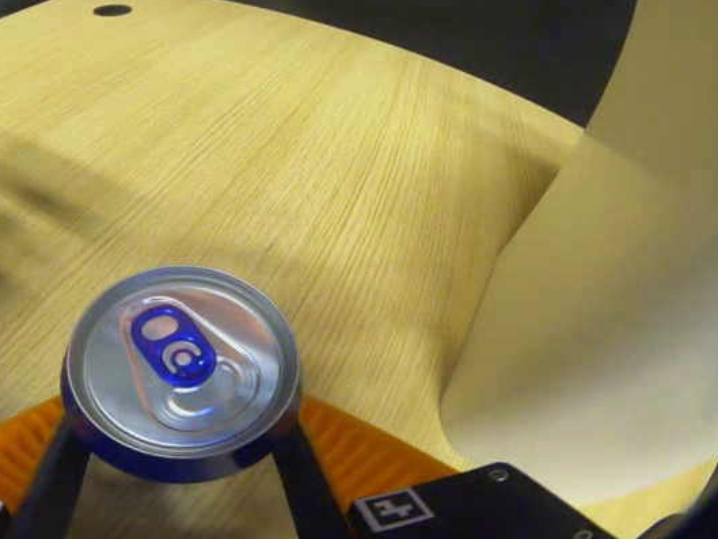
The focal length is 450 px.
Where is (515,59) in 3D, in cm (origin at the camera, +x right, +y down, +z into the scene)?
(22.1, -26.4, 45.4)

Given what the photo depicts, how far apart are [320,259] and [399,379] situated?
0.088 metres

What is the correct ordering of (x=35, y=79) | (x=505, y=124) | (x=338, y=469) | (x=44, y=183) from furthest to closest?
(x=505, y=124), (x=35, y=79), (x=44, y=183), (x=338, y=469)

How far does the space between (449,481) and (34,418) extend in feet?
0.391

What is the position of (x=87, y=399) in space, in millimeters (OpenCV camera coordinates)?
(-63, 40, 88)

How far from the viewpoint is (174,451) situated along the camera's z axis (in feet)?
0.304

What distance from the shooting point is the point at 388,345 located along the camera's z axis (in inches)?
9.05

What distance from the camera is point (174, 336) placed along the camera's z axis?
3.92 inches

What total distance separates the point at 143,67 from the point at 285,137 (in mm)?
162

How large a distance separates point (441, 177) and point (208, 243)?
19.4cm

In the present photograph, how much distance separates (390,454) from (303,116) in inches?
11.53

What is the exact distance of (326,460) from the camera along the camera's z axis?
11.2 cm

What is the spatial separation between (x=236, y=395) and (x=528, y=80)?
1.751 feet

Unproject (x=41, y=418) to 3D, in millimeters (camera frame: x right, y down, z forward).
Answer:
(-89, 58, 100)

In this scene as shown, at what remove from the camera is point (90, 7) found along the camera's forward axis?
0.368m

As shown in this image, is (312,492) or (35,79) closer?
(312,492)

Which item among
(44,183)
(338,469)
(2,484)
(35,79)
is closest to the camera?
(2,484)

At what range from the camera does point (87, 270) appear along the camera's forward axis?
190 mm

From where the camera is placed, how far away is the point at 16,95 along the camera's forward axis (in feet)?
0.791

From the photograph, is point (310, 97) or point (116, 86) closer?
point (116, 86)

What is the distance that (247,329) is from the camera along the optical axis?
0.366 ft

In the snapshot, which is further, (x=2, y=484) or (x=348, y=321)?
(x=348, y=321)

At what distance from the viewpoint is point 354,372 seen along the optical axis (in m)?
0.214
